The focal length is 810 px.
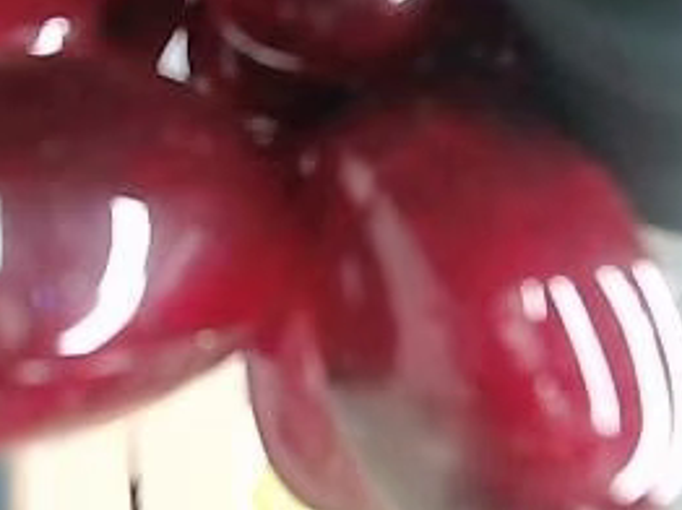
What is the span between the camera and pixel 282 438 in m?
0.08

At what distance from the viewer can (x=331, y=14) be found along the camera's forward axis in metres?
0.07

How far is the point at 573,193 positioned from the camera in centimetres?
6.4

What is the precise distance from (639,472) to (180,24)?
58mm

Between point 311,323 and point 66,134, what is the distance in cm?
2.6

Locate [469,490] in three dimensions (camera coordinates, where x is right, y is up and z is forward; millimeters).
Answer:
(10, -19, 66)

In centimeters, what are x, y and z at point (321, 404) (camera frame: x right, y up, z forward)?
(-0.2, -1.4, 7.4)

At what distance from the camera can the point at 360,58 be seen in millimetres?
69

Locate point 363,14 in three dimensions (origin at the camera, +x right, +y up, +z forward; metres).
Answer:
(0.002, 0.020, 0.066)

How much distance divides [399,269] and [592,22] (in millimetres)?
23

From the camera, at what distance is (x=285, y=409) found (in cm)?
7.9

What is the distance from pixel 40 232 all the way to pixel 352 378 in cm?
2.8

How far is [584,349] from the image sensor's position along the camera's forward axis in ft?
0.20

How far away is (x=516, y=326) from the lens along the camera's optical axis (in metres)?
0.06

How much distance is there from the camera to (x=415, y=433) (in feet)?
0.22

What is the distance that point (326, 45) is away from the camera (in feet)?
0.22
